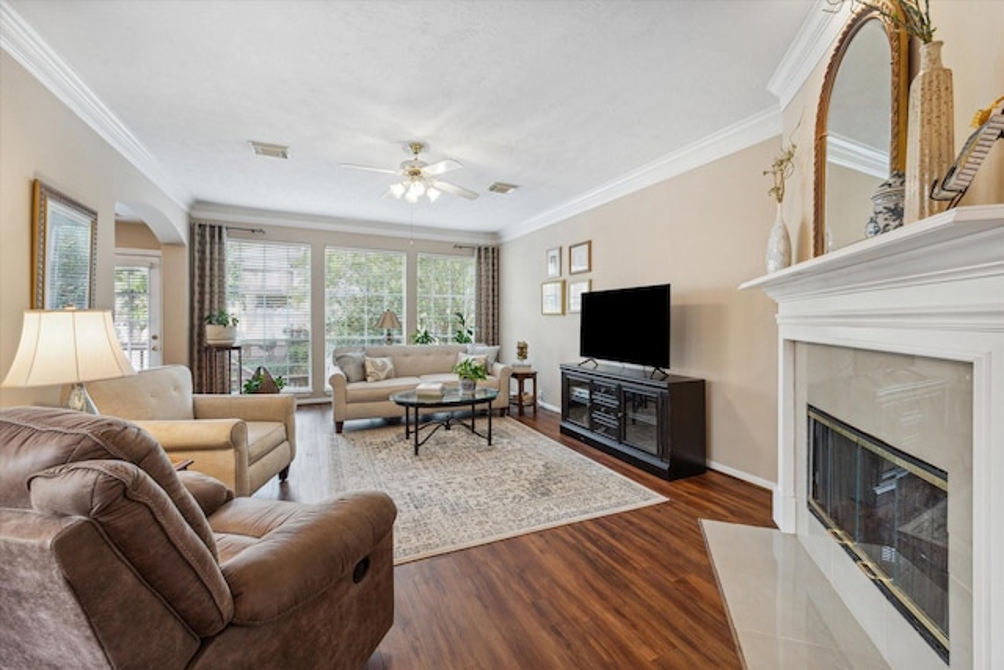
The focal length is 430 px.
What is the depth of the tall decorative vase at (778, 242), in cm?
221.3
